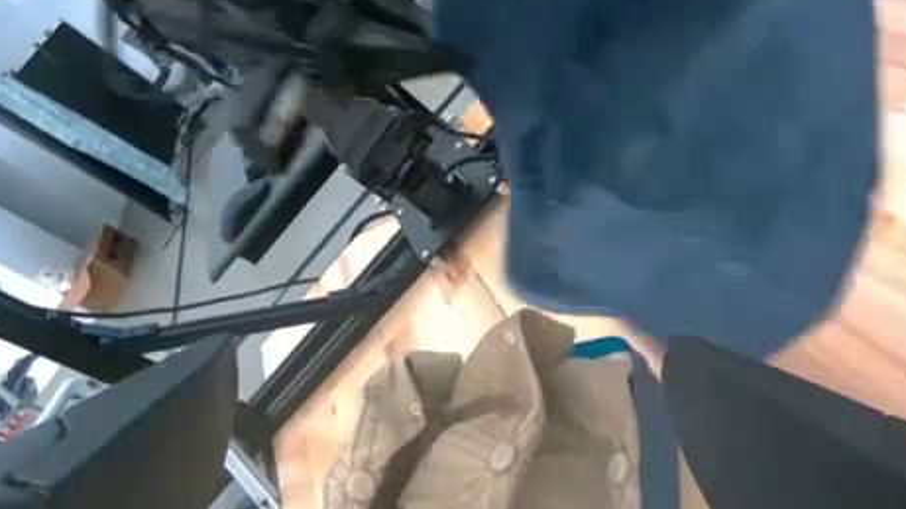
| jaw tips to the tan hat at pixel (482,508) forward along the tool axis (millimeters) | 167 |
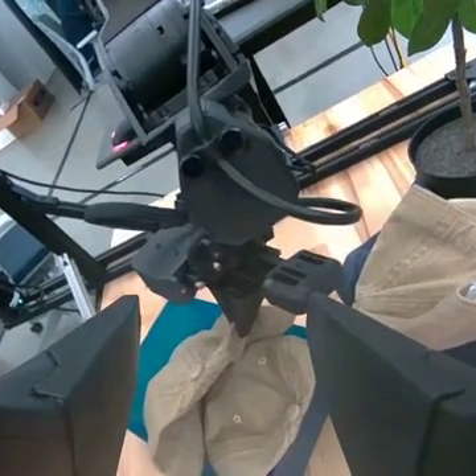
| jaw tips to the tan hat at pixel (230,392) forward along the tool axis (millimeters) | 266 |
